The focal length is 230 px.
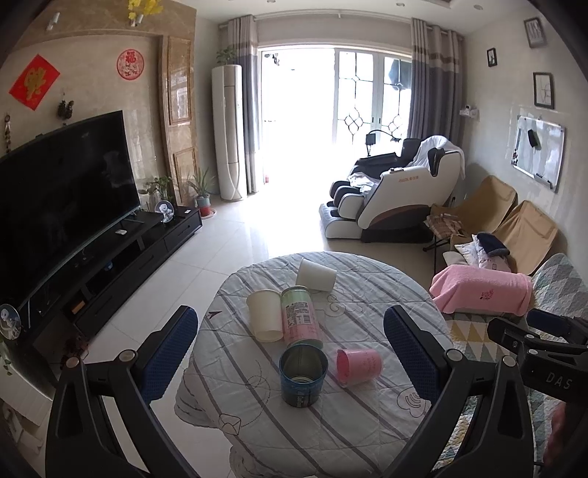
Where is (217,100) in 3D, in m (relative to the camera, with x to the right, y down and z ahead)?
(-0.839, -1.651, 2.170)

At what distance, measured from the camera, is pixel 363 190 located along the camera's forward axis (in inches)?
73.93

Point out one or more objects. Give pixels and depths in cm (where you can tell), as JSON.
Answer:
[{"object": "massage chair", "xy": [397, 195], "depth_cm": 168.2}, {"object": "pink-green canister", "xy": [300, 316], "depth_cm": 39.4}, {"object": "round cloth-covered table", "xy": [353, 294], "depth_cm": 52.2}, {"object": "blue tin", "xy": [303, 375], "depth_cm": 35.0}, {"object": "pink cup", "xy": [359, 367], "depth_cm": 31.1}, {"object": "TV", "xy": [63, 191]}]

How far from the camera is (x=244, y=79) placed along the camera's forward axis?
2241mm

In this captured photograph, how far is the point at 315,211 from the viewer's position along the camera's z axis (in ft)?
8.510

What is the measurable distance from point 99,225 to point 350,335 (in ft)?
5.612

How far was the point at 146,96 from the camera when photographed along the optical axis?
1.420m

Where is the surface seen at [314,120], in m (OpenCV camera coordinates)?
(0.361, -1.714, 2.848)

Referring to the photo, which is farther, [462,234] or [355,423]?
[462,234]

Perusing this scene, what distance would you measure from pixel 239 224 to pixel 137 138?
1.349m

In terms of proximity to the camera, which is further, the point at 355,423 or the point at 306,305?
the point at 306,305

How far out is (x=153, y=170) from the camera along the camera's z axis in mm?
1837

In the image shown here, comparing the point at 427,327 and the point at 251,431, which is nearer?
the point at 251,431

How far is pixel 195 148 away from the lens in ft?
7.431

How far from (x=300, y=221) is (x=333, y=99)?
1.652 meters

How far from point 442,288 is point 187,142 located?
8.363 feet

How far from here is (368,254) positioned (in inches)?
73.01

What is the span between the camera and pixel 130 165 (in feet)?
4.513
